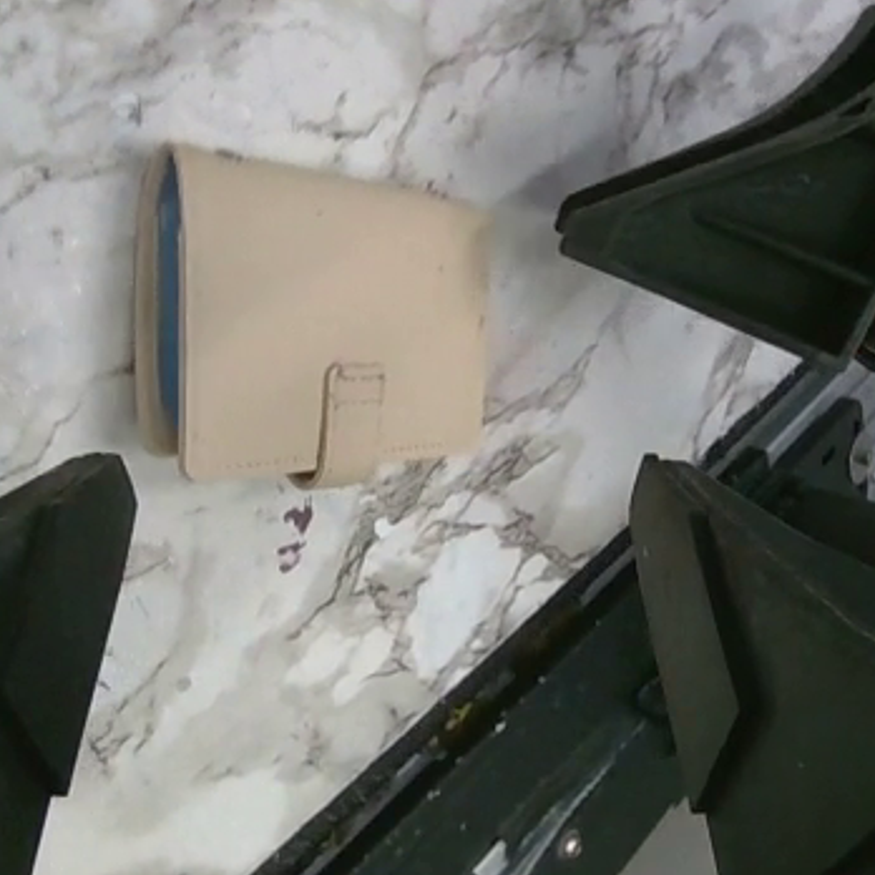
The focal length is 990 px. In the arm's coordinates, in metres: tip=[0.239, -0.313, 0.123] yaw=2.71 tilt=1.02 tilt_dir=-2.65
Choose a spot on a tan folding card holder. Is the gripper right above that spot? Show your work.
Tan folding card holder: at (310, 305)
Going straight down, the gripper lands at: (56, 395)
Offset right in the image ≈ 0.055 m
Offset up in the image ≈ 0.019 m
Image right, in the arm's axes = (cos(yaw), sin(yaw)) = (cos(2.71), sin(2.71)) = (-0.908, 0.418)
Image up, in the arm's axes = (-sin(yaw), cos(yaw)) = (-0.418, -0.908)
Move = offset right × image right + offset up × image up = 0.055 × (-0.908, 0.418) + 0.019 × (-0.418, -0.908) = (-0.058, 0.006) m
Target = tip + move = (0.239, -0.313) + (-0.058, 0.006) = (0.181, -0.307) m
Length of the move = √((-0.058)² + 0.006²) = 0.058 m
Lined up (within 0.02 m)? 0.058 ≥ 0.02, so no
